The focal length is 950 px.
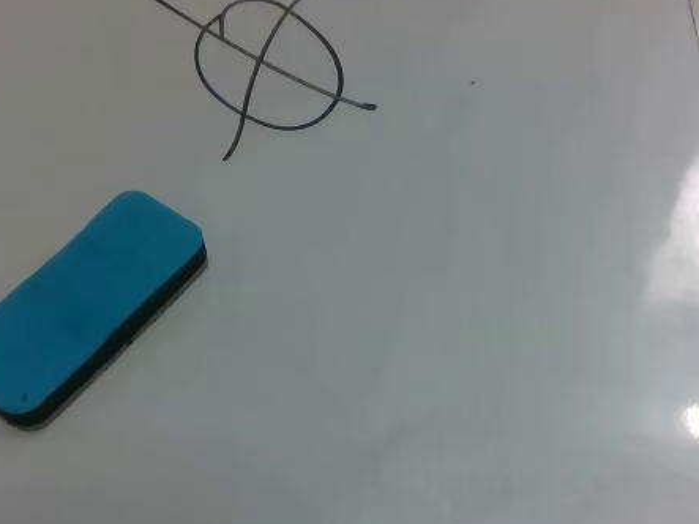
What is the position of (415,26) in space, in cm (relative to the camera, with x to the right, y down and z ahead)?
(3.5, -12.6, 51.4)

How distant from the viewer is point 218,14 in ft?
1.707

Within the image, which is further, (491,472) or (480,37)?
(480,37)

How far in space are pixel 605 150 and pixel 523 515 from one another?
0.635ft

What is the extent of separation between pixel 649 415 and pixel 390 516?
11.2 centimetres

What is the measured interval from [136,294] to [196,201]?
66 mm

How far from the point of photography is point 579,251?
0.430 metres

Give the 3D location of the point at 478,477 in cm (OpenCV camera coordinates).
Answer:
(5.0, 8.3, 36.5)

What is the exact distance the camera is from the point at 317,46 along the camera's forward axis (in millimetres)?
507

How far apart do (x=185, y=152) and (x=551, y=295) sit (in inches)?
7.48

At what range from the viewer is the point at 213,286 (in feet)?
1.394

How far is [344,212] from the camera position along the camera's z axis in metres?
0.447

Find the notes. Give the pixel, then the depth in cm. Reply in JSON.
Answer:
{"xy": [267, 67], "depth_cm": 50.0}

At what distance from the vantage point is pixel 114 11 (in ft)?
1.713

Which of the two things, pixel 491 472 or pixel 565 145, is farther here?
pixel 565 145

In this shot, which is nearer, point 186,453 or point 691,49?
point 186,453

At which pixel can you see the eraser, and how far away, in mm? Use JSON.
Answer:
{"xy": [76, 306], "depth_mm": 402}

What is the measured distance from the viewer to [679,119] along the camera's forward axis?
0.474 metres

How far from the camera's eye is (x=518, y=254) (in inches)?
16.91
